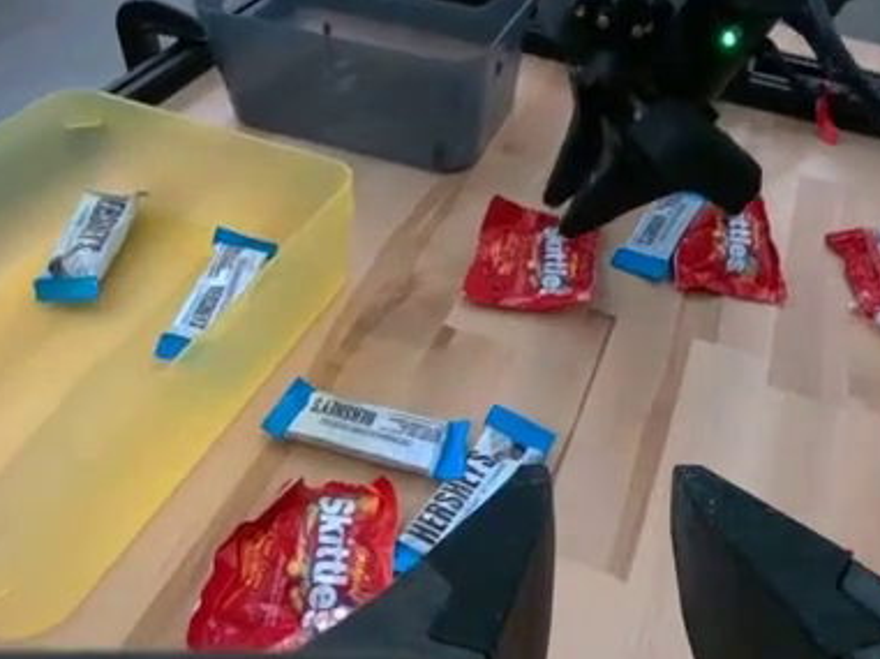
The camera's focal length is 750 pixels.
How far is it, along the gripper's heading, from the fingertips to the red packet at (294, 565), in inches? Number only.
6.1
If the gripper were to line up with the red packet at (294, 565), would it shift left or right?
left
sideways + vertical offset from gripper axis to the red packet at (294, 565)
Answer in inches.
4.4 to the left and 4.7 down
